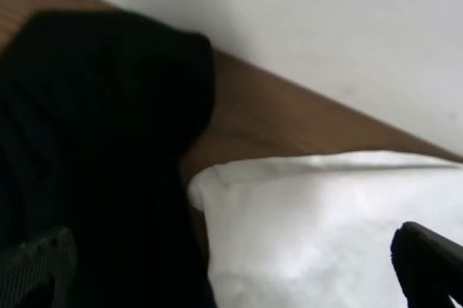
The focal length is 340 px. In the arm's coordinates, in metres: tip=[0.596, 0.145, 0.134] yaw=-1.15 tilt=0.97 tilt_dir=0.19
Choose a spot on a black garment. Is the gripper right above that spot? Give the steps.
Black garment: pixel (95, 96)
Where the gripper would land: (167, 269)
Offset right in the picture ≈ -0.059 m
Offset up in the picture ≈ 0.106 m
Picture right, in the arm's axes = (cos(yaw), sin(yaw)) = (cos(-1.15), sin(-1.15)) = (0.408, -0.913)
Picture up, in the arm's axes = (-sin(yaw), cos(yaw)) = (0.913, 0.408)
Move = offset right * picture right + offset up * picture up = -0.059 * (0.408, -0.913) + 0.106 * (0.913, 0.408) = (0.073, 0.097) m
New position = tip + move = (0.596, 0.145) + (0.073, 0.097) = (0.669, 0.242) m
Length of the move = sqrt(0.073^2 + 0.097^2) = 0.121 m
Lined up (within 0.02 m)? 0.121 >= 0.02, so no
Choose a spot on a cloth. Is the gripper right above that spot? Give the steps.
Cloth: pixel (308, 213)
Where the gripper would land: (167, 269)
Offset right in the picture ≈ 0.107 m
Offset up in the picture ≈ 0.044 m
Picture right, in the arm's axes = (cos(yaw), sin(yaw)) = (cos(-1.15), sin(-1.15)) = (0.408, -0.913)
Picture up, in the arm's axes = (-sin(yaw), cos(yaw)) = (0.913, 0.408)
Move = offset right * picture right + offset up * picture up = 0.107 * (0.408, -0.913) + 0.044 * (0.913, 0.408) = (0.084, -0.080) m
New position = tip + move = (0.596, 0.145) + (0.084, -0.080) = (0.680, 0.065) m
Length of the move = sqrt(0.084^2 + (-0.080)^2) = 0.116 m
Lined up (within 0.02 m)? 0.116 >= 0.02, so no
